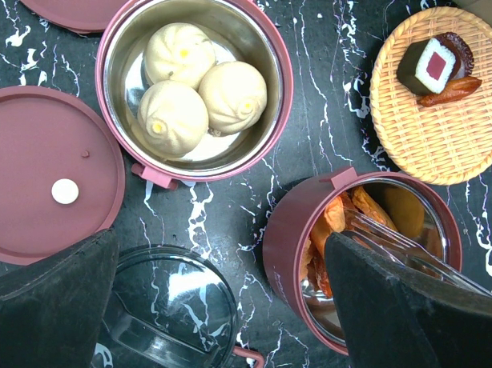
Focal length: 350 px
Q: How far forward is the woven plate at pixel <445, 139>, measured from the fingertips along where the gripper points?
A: 19.7 cm.
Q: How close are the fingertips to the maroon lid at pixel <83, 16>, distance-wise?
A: 24.2 cm.
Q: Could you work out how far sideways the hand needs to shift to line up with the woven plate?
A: Right by 23.6 cm.
